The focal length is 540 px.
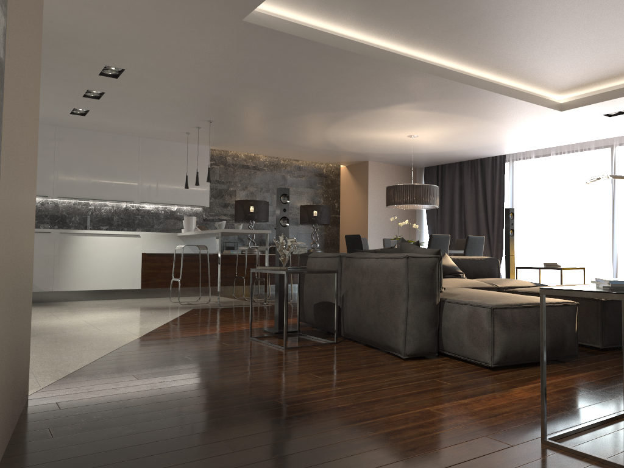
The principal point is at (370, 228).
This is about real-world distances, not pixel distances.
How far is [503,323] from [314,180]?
26.0 feet

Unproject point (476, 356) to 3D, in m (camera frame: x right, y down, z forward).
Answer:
(0.64, 0.78, 3.26)

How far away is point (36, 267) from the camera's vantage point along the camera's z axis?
284 inches

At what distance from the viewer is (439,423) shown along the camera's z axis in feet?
7.12

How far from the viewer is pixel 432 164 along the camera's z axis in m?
10.7

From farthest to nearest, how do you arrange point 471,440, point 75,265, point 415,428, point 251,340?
point 75,265 → point 251,340 → point 415,428 → point 471,440

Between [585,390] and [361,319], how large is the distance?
1.67 meters

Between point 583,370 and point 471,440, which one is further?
point 583,370

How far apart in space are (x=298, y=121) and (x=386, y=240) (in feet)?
8.68

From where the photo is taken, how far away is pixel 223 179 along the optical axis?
9.57 m

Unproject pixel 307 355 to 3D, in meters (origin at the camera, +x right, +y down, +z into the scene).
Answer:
(-0.43, 0.85, 3.61)

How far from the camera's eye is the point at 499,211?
32.8ft

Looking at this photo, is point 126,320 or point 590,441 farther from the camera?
point 126,320

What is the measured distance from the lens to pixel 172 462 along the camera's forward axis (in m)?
1.73

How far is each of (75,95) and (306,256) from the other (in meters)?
3.50

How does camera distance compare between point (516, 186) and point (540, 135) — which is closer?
point (540, 135)

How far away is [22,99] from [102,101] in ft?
16.3

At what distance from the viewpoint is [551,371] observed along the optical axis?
3.17 metres

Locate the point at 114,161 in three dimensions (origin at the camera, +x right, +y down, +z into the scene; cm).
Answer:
(-391, -103, 817)

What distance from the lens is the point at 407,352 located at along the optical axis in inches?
136

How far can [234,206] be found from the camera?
941cm

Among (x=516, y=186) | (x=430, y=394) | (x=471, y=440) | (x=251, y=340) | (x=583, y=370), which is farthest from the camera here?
(x=516, y=186)

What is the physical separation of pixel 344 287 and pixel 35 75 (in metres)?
2.53
